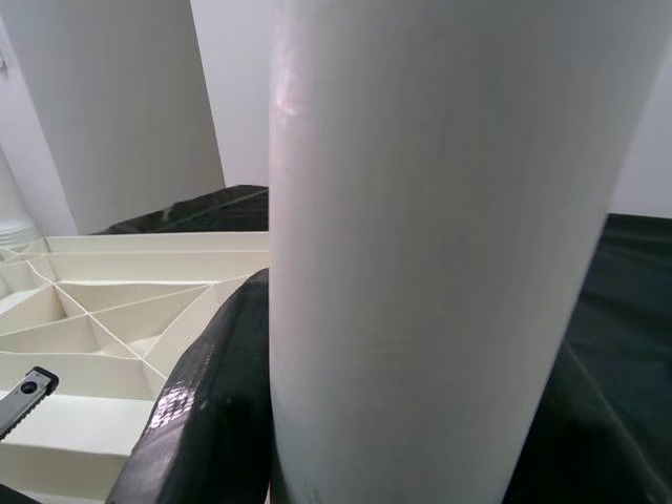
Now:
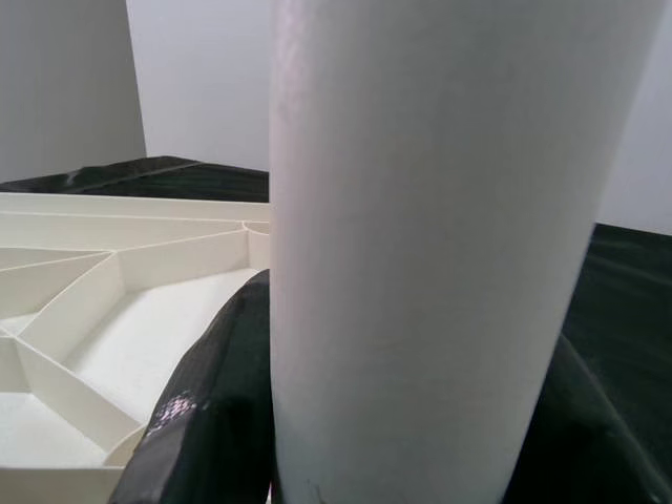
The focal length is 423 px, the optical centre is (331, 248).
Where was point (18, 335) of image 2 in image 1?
[144, 358]
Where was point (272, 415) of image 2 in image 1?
on the gripper
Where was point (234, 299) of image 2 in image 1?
on the gripper
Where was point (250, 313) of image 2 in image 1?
on the gripper
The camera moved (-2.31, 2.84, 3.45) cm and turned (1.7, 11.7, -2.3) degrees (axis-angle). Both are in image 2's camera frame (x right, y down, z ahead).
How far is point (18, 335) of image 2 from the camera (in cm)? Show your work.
Match in image 1: (144, 358)
Lens distortion: small
Corrected for the turn = (144, 358) rotated by (-1.7, -11.7, 2.3) degrees = (21, 376)
Parallax in y = 376 - 335 = 41 px
Pixels from centre = 376 - 248 = 128 px
Depth = (focal length · move down - pixels from centre · move ahead) / parallax = (423 · 2.84 - 128 · 3.45) / 41 = (1201.32 - 441.6) / 41 = 759.72 / 41 = 18.5 cm
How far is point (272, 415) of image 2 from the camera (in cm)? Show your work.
Match in image 1: it moves with the camera, so can't triangulate
Depth ≈ 6.0 cm
